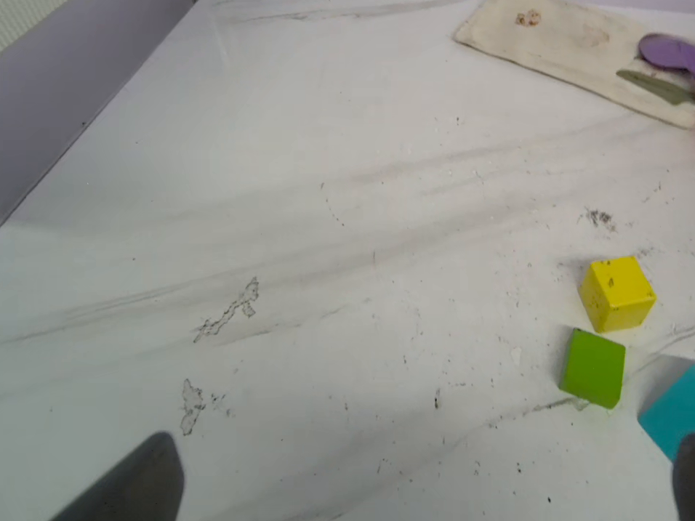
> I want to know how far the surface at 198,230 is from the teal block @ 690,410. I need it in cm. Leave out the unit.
31.3
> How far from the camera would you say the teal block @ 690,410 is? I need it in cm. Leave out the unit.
23.5
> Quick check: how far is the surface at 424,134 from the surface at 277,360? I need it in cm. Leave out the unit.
20.1
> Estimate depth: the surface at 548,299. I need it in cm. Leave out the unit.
29.9
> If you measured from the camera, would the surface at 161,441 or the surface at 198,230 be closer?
surface at 161,441
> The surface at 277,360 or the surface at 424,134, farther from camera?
surface at 424,134
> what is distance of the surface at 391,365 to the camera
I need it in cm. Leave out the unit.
28.8
